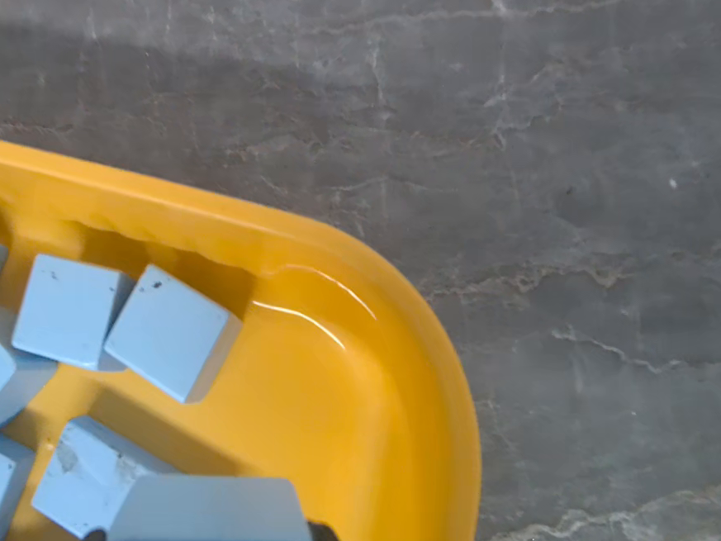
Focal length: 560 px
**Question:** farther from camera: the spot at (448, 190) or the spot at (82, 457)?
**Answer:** The spot at (448, 190).

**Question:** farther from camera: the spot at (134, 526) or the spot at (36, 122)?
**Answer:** The spot at (36, 122).

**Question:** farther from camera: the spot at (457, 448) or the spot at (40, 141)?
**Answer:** The spot at (40, 141).

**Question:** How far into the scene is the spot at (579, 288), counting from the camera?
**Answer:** 20.4 cm.

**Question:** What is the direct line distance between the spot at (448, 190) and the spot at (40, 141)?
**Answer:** 15.6 cm.

